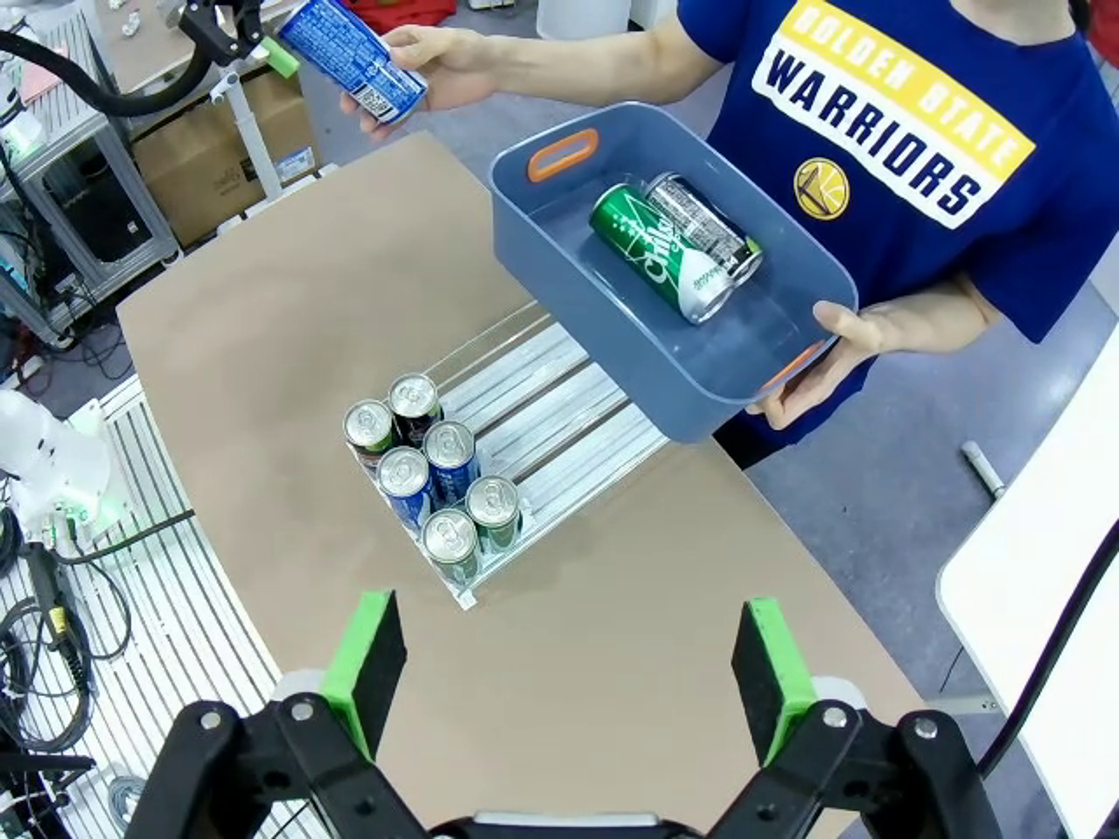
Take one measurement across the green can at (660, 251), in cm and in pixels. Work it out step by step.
Physical size ≈ 4.7 cm
Edges: (640, 273), (679, 233)
Size in the image = sqrt((679 - 640)^2 + (273 - 233)^2) = 56 px
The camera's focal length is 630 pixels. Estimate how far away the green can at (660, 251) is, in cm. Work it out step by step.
Distance from the camera = focal length * physical size / size in the image = 630 * 4.7 / 56 = 52.9 cm
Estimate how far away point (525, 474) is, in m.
0.747
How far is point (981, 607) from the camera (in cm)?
72.7
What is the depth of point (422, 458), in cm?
59.8
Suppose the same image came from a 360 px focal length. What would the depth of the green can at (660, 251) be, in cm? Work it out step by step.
Distance from the camera = focal length * physical size / size in the image = 360 * 4.7 / 56 = 30.2 cm
